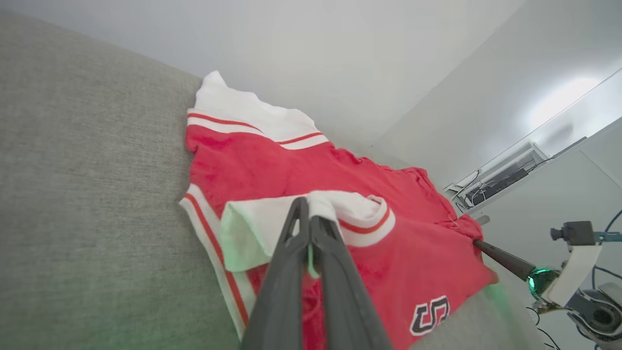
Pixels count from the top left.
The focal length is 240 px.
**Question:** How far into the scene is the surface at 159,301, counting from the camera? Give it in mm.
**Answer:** 119 mm

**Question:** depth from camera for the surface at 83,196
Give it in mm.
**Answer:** 132 mm

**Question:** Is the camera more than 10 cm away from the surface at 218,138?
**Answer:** yes

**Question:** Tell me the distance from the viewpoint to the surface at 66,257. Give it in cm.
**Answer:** 10.9 cm

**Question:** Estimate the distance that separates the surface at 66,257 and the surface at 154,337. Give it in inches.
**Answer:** 2.3 in

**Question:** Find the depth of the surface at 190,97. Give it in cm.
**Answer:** 25.5 cm

